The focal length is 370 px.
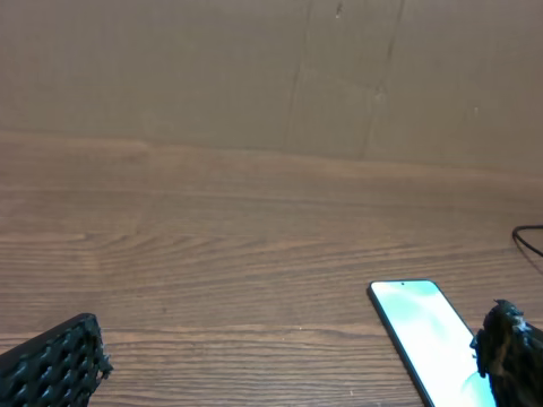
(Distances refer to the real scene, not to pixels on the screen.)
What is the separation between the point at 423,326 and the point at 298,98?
1.302 ft

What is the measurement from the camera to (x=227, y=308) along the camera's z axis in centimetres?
32.1

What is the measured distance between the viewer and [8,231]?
0.366m

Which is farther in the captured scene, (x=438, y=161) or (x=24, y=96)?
(x=438, y=161)

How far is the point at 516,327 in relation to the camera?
8.0 centimetres

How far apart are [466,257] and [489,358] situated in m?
0.398

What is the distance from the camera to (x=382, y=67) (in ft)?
1.919

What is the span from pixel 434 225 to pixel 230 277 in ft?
0.992

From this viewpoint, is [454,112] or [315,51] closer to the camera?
[315,51]

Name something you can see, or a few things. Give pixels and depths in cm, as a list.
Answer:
- cardboard wall (282, 68): 56.4 cm
- phone (432, 337): 31.3 cm

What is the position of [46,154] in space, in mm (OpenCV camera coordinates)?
(-308, -68, 511)

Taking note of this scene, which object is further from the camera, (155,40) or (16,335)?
(155,40)

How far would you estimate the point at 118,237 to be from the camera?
381 mm

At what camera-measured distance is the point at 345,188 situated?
1.814 ft

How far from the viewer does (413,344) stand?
0.305m

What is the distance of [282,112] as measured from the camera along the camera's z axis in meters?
0.598

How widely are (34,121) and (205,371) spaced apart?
1.576 feet

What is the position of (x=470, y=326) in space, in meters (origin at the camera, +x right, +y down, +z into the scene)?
(0.189, 0.117, 0.341)
